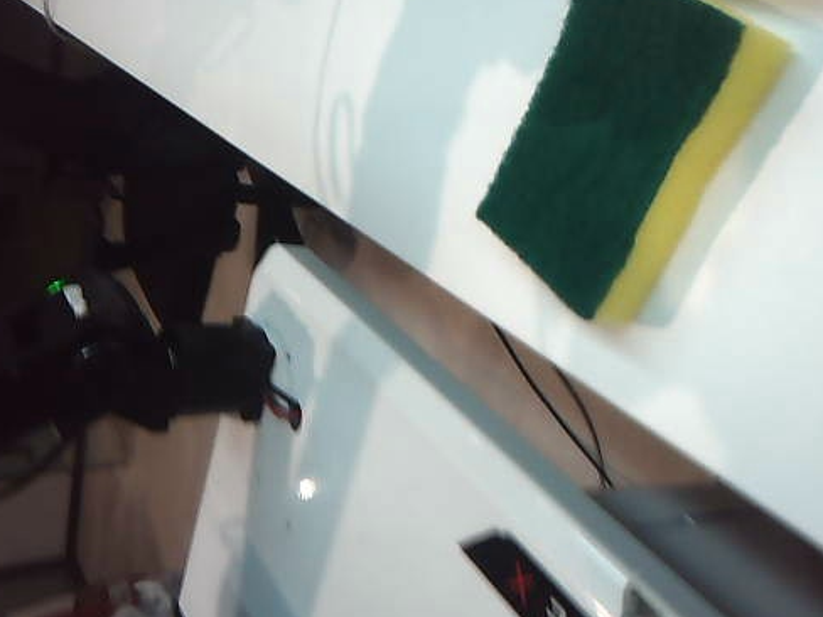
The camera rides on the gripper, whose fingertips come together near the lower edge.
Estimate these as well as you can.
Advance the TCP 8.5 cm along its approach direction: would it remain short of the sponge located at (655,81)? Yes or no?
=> Yes
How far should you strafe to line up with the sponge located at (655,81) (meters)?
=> right by 0.061
